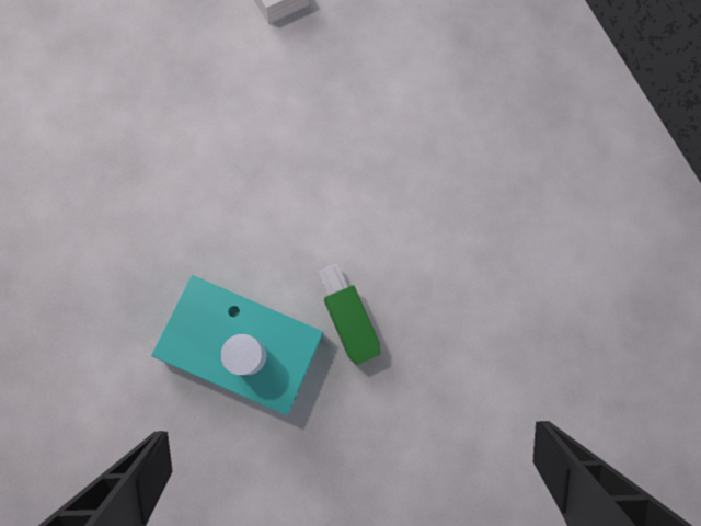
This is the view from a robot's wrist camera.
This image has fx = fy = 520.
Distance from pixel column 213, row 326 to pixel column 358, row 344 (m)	0.078 m
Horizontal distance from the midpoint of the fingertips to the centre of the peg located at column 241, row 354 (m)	0.057 m
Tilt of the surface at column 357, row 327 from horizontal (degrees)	0 degrees
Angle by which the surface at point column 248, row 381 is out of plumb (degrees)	90 degrees
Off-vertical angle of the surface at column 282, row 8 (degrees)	1 degree
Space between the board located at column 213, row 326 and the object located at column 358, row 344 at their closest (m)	0.007 m
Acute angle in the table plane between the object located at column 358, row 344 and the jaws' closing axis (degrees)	68 degrees
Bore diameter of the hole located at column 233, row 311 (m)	0.006 m
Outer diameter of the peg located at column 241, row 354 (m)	0.019 m
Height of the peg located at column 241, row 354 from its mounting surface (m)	0.024 m
